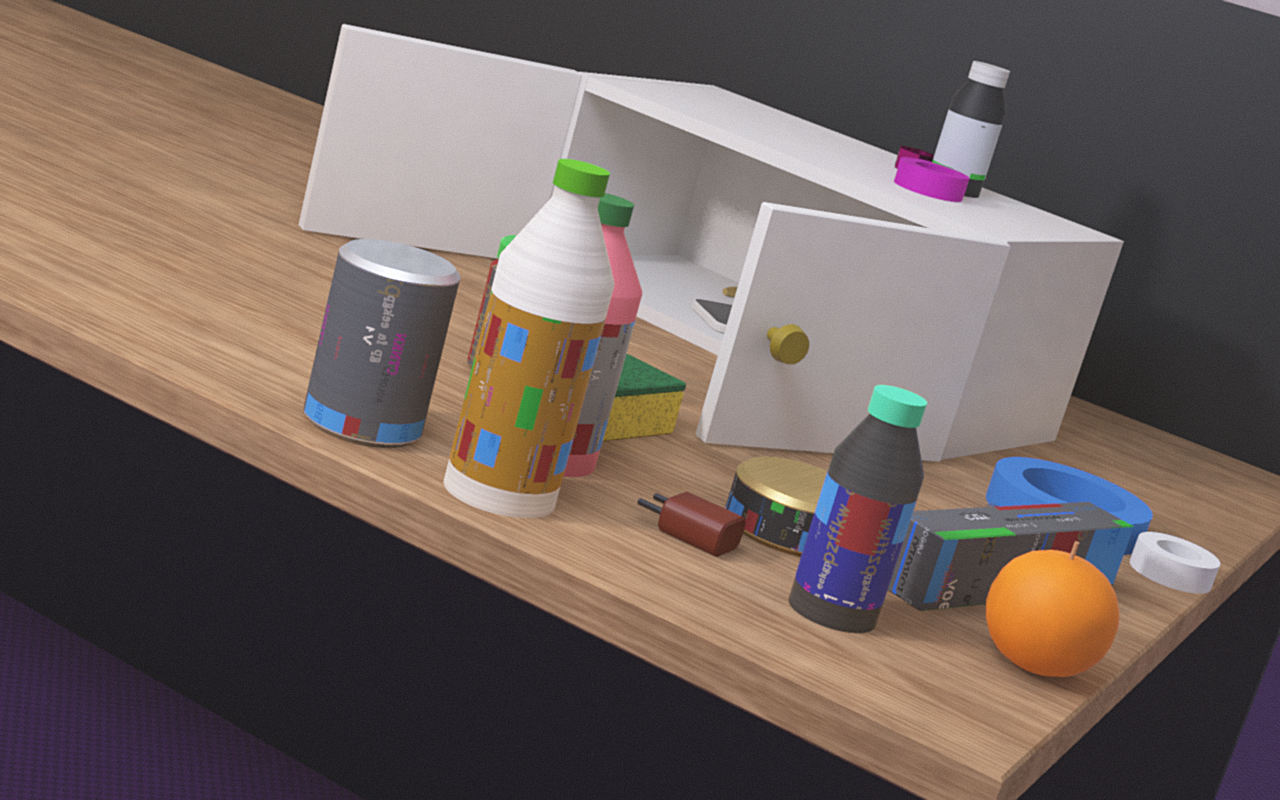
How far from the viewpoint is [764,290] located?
1.319 m

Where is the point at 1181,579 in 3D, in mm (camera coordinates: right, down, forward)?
(364, 121, 1319)

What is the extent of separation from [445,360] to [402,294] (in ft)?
0.783

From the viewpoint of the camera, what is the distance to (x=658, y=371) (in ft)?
4.434

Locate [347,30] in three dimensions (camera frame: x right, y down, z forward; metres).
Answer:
(-0.232, -0.294, 1.557)

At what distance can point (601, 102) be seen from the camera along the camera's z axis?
5.506 feet

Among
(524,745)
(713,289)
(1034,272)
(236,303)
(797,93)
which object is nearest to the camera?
(236,303)

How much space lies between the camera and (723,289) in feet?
5.684

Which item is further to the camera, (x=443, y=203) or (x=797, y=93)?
(x=797, y=93)

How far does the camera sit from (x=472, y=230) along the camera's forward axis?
5.469 feet

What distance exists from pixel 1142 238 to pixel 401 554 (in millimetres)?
893

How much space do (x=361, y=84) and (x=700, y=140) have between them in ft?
1.179

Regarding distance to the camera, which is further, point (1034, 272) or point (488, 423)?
point (1034, 272)

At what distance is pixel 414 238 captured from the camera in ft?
5.406

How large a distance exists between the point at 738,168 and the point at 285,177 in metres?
0.412

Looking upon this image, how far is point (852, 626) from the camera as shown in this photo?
1092 mm

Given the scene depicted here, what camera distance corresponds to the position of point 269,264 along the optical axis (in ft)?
4.894
